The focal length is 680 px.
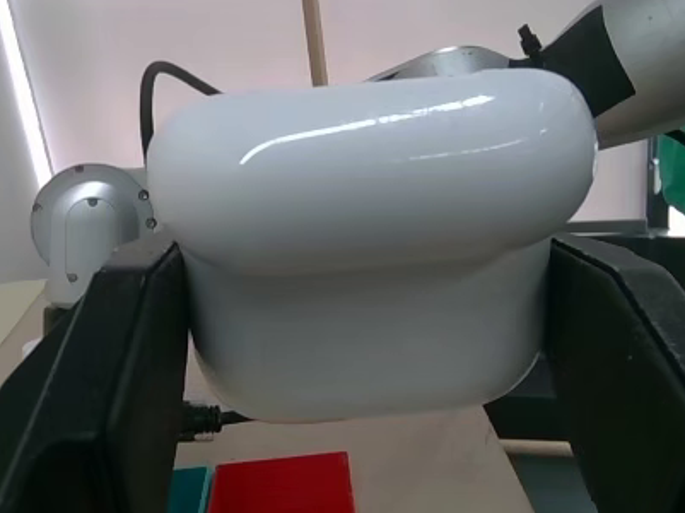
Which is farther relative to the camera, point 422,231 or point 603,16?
point 603,16

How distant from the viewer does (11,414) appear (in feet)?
0.20

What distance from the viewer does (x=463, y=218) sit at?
0.256 ft

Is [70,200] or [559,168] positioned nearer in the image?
[559,168]

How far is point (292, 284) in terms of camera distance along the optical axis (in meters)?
0.09

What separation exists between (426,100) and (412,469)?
31.6cm

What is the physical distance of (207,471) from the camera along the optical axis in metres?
0.36

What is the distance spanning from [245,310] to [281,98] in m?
0.03

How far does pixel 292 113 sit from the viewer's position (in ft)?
0.26

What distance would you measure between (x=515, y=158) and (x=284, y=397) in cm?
4.6

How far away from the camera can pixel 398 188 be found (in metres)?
0.08

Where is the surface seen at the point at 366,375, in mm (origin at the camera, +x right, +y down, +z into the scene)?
(3, 16, 95)

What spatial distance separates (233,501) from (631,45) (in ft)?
0.93

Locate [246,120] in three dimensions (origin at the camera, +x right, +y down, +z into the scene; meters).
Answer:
(-0.011, -0.016, 0.079)

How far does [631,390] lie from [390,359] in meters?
0.03

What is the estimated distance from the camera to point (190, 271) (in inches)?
3.58

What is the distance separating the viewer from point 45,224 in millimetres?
333

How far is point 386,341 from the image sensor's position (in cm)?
9.3

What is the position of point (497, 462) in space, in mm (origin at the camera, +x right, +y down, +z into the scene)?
(81, 108, 365)

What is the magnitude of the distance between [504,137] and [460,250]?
15mm

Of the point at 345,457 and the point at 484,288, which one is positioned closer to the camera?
the point at 484,288
